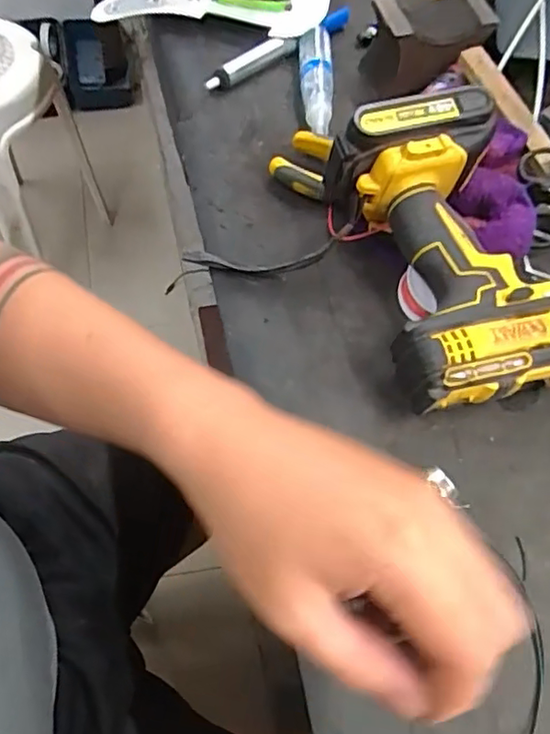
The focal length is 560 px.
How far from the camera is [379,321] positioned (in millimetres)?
435

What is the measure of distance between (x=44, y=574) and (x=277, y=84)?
50.8 cm

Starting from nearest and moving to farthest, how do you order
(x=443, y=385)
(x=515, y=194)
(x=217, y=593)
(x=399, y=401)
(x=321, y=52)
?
1. (x=443, y=385)
2. (x=399, y=401)
3. (x=515, y=194)
4. (x=321, y=52)
5. (x=217, y=593)

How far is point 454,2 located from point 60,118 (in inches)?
43.72

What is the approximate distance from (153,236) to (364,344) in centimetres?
124.1

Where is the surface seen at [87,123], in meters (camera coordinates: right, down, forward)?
(-0.582, -0.705, 1.794)

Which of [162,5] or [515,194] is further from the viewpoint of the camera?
[162,5]

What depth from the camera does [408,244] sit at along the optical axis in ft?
1.37

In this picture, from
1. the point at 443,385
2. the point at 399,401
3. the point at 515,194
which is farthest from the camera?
the point at 515,194

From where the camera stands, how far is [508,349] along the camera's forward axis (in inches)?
14.29

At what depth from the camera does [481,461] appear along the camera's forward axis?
1.225 ft

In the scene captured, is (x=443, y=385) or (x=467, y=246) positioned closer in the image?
(x=443, y=385)

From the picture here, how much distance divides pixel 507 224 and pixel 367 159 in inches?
4.67

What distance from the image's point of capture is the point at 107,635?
0.46m

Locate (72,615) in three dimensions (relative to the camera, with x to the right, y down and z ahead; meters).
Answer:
(-0.177, 0.218, 0.443)

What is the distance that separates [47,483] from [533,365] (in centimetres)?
42.1

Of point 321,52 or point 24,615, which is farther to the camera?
point 321,52

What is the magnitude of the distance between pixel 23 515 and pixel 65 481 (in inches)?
2.29

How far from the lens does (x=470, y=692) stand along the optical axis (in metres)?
0.19

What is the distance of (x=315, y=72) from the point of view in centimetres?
57.1

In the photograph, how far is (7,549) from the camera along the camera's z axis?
1.283 feet

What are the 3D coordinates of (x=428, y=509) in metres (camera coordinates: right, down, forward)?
(0.054, 0.054, 0.205)

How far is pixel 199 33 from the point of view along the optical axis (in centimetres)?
62.3
